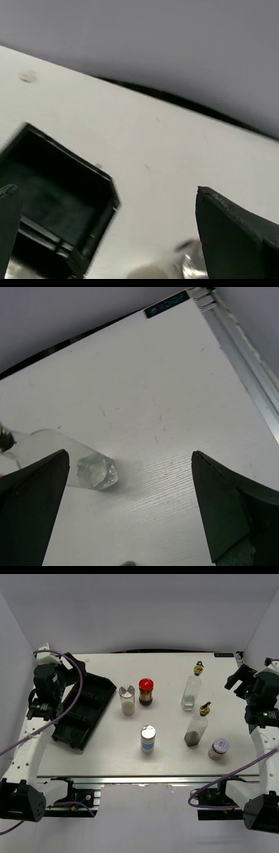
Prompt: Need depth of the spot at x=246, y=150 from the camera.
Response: 72.7 cm

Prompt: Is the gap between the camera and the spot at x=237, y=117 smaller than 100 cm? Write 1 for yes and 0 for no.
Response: 1

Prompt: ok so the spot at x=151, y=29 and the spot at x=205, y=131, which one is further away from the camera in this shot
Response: the spot at x=205, y=131

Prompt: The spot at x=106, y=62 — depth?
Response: 63.1 cm

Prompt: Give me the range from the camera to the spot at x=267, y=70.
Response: 65.2 cm

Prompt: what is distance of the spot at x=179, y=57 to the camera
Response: 62.9 cm

